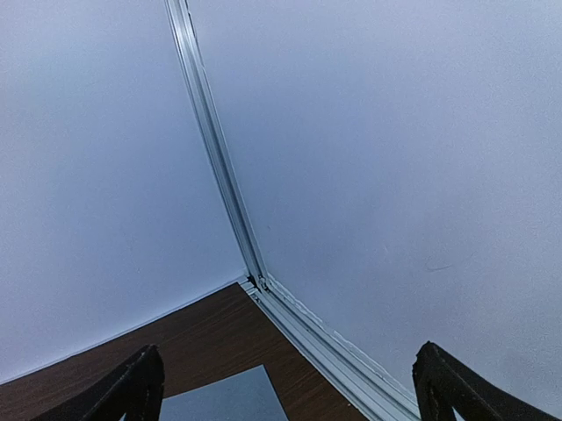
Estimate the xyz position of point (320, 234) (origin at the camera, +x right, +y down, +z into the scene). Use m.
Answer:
(0.039, 0.029, 0.327)

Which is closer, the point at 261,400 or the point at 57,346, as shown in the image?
the point at 261,400

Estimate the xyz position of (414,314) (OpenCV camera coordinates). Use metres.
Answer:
(0.109, 0.090, 0.226)

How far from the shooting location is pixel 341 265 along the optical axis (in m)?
0.31

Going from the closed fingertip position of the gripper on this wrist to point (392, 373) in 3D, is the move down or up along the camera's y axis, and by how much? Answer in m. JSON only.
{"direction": "down", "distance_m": 0.129}

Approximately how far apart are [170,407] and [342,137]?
36.9 cm

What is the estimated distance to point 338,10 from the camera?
6.89 inches

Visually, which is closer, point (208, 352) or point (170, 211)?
point (208, 352)

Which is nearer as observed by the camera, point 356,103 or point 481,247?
point 481,247

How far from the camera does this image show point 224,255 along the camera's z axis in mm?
573

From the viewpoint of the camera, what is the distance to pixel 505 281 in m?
0.14

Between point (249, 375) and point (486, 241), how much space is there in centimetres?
31.4

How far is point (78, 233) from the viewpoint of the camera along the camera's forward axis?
1.415ft

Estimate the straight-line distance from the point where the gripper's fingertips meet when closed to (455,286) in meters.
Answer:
0.14

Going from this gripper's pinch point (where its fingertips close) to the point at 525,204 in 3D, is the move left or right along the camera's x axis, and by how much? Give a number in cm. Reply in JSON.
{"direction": "right", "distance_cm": 11.9}

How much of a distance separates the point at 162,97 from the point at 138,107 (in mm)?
45

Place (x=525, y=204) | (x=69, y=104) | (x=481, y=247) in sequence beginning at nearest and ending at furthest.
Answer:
(x=525, y=204) < (x=481, y=247) < (x=69, y=104)

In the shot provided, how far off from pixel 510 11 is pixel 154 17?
54.2cm

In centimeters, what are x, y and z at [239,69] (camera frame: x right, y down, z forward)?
(-5.8, -17.8, 35.1)

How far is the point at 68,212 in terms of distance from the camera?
1.373ft

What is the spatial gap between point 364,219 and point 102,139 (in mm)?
437

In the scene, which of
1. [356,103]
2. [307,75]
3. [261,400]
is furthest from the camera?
[261,400]

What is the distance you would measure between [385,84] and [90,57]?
1.598 ft

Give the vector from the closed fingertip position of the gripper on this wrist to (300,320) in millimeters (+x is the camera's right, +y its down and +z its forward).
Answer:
(23, 118, 346)

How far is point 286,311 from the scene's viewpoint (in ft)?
1.54

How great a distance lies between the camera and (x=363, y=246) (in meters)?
0.26

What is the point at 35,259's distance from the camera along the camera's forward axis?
0.40 m
